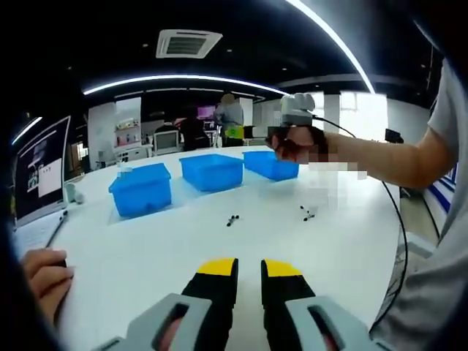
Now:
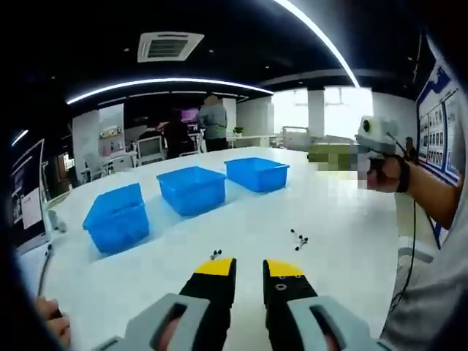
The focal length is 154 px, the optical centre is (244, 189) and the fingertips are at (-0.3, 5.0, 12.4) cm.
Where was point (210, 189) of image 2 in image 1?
[229, 171]
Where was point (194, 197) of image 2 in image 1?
[213, 176]
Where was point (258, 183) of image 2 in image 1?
[272, 171]
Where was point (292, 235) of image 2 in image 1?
[301, 210]
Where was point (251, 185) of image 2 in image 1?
[266, 173]
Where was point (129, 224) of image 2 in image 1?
[153, 192]
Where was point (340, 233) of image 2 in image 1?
[344, 221]
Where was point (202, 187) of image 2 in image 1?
[222, 169]
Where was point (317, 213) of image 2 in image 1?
[325, 199]
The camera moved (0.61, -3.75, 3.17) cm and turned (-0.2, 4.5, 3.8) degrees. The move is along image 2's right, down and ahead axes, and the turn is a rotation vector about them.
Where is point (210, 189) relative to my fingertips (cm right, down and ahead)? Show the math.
Same point in image 1: (229, 171)
Lens distortion: small
Corrected for the turn = (229, 171) rotated by (0.2, -4.5, -3.8) degrees = (215, 172)
Shift in y = 172 - 189 = -17 px
Pixels from centre = 172 - 189 = -17 px
Depth = (focal length * move down - pixels from centre * move ahead) / shift = (154 * (-3.75) - (-17) * 3.17) / (-17) = (-577.5 - (-53.89)) / (-17) = -523.61 / (-17) = 30.8 cm
Right of the camera = (x - centre x) * depth / focal length = (210 - 244) * 30.8 / 154 = -6.8 cm
Down from the camera = (y - centre y) * depth / focal length = (189 - 189) * 30.8 / 154 = 0.0 cm
From the fingertips = (right, down, depth) - fingertips = (-6.8, 0.0, 30.8) - (-0.3, 5.0, 12.4) = (-6.5, -5.0, 18.4) cm
Is that point where the fingertips would close? no
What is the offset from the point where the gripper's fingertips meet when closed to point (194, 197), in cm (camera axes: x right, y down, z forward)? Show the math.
Same point in image 1: (213, 176)
Lens distortion: small
Corrected for the turn = (213, 176) rotated by (0.2, -4.5, -3.8) degrees = (199, 178)
Shift in y = 178 - 197 = -19 px
Pixels from centre = 178 - 189 = -11 px
Depth = (focal length * move down - pixels from centre * move ahead) / shift = (154 * (-3.75) - (-11) * 3.17) / (-19) = (-577.5 - (-34.87)) / (-19) = -542.63 / (-19) = 28.6 cm
Right of the camera ~ -9.7 cm
Down from the camera ~ 1.5 cm
From the fingertips = (right, down, depth) - fingertips = (-9.7, 1.5, 28.6) - (-0.3, 5.0, 12.4) = (-9.4, -3.5, 16.2) cm
Is that point where the fingertips would close? no
